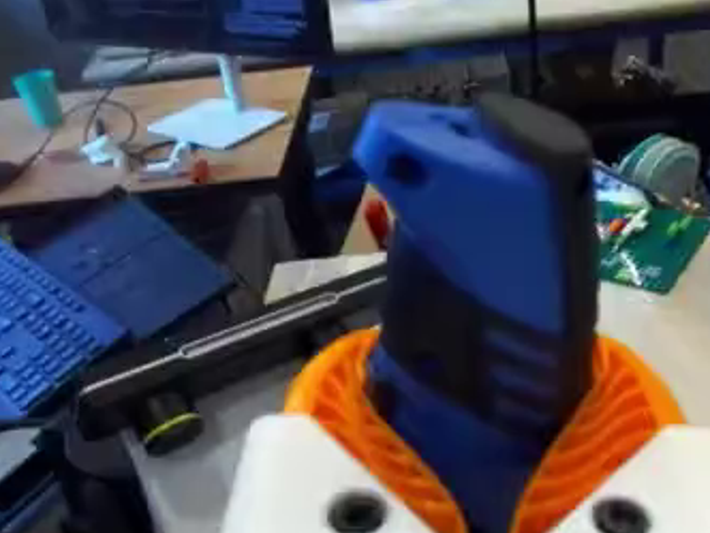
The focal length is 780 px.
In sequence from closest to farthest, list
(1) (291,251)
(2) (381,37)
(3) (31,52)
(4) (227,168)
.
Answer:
(4) (227,168), (1) (291,251), (2) (381,37), (3) (31,52)

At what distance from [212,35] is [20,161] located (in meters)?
0.45

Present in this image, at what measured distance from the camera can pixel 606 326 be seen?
2.348ft

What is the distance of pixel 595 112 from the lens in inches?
80.35

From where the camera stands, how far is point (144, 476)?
27.0cm

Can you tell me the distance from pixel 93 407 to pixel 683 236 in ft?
2.38

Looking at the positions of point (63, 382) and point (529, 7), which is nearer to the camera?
point (63, 382)

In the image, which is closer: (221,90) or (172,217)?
(172,217)

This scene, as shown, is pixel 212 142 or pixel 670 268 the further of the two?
pixel 212 142

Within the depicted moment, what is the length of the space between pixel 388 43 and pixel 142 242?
1185mm

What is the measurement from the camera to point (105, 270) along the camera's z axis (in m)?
0.96

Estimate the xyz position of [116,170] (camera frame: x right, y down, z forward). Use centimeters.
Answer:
(-42.7, -17.4, 151.1)

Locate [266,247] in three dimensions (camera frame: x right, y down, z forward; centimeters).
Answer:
(-17.9, -3.9, 167.3)

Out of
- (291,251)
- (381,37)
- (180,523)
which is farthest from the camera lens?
(381,37)

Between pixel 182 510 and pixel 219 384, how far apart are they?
4.6cm

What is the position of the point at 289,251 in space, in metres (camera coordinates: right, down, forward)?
(-0.131, -0.030, 1.662)

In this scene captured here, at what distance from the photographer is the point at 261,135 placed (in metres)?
1.57

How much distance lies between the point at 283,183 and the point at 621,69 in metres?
1.34

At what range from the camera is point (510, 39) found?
199.0cm

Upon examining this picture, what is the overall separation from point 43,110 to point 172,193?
481 millimetres

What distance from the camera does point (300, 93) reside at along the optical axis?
1.75 m

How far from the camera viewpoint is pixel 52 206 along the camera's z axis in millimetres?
1442

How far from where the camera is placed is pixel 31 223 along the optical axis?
1466 millimetres
